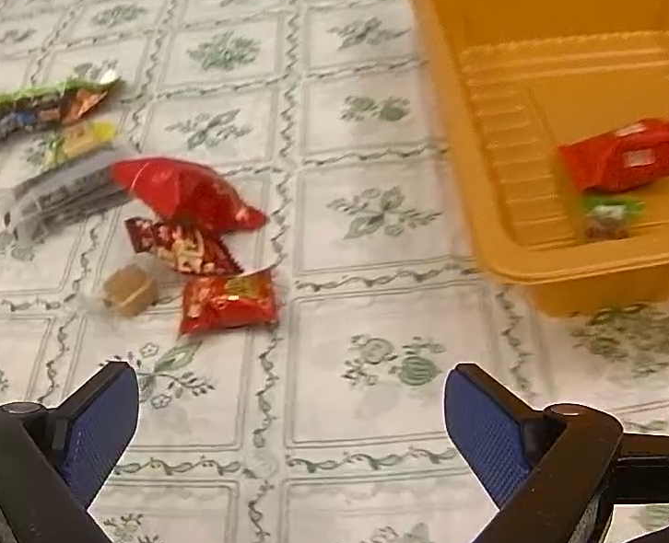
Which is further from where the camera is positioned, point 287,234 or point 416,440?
point 287,234

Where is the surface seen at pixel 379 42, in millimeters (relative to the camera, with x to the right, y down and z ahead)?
(31, -151, 441)

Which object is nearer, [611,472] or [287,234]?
[611,472]

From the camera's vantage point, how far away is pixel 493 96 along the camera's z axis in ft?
1.268

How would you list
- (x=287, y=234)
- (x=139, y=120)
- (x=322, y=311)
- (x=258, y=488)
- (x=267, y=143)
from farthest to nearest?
(x=139, y=120) → (x=267, y=143) → (x=287, y=234) → (x=322, y=311) → (x=258, y=488)

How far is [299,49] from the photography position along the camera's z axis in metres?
0.451

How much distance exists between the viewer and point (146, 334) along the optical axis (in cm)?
30.4

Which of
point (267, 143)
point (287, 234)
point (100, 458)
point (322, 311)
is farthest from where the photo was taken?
point (267, 143)

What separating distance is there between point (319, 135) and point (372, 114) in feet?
0.114

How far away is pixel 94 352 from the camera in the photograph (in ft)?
0.986

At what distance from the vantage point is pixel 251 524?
239mm

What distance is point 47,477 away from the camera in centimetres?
7.4

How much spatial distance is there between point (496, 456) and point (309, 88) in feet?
1.134

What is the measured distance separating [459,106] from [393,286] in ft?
0.274

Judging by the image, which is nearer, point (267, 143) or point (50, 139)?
point (267, 143)

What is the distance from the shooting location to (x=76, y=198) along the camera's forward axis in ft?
1.162

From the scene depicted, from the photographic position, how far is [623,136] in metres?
0.302

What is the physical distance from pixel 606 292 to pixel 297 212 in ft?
0.517

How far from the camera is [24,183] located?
363 millimetres

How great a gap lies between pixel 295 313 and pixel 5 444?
0.223m

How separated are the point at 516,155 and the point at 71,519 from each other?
321 millimetres

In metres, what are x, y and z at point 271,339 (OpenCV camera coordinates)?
(-0.027, 0.029, 0.294)

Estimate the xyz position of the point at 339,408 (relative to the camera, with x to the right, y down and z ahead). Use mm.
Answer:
(2, 53, 267)
